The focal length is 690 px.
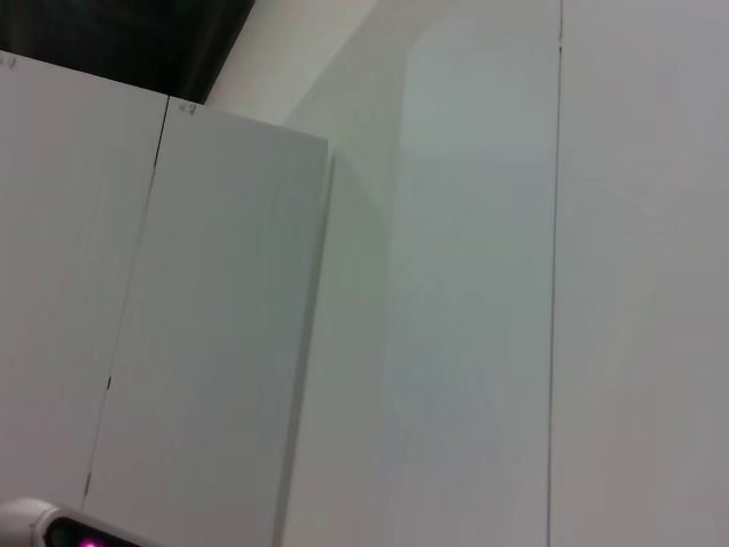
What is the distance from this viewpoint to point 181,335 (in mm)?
1442

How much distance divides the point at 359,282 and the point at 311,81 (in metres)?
0.775

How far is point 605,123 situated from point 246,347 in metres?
0.966

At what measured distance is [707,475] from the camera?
0.546m

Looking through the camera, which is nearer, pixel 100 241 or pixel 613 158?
pixel 613 158

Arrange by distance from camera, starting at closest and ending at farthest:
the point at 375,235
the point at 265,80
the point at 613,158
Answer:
the point at 613,158
the point at 375,235
the point at 265,80

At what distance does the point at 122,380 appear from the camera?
4.566 ft

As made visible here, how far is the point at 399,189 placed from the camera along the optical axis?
1.111 metres

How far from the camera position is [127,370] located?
4.583 feet

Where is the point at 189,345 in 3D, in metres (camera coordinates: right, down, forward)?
(-0.381, 0.144, 1.443)

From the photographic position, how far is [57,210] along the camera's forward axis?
4.620 ft

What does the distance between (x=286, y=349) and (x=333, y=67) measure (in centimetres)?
71.0

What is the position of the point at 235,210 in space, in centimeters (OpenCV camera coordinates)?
(-30.3, -14.7, 152.1)

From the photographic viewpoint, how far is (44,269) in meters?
1.383

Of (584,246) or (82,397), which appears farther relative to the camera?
(82,397)

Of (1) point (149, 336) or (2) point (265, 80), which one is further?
(2) point (265, 80)

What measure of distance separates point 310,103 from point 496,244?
1.124 m

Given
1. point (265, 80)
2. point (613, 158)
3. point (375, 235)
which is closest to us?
point (613, 158)

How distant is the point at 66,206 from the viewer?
1.415 m

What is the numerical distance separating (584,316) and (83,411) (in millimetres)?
1046

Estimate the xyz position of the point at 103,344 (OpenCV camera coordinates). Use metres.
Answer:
(-0.540, 0.136, 1.391)

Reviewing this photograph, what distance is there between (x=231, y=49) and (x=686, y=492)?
2.996 metres

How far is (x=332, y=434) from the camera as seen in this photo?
1.298 metres
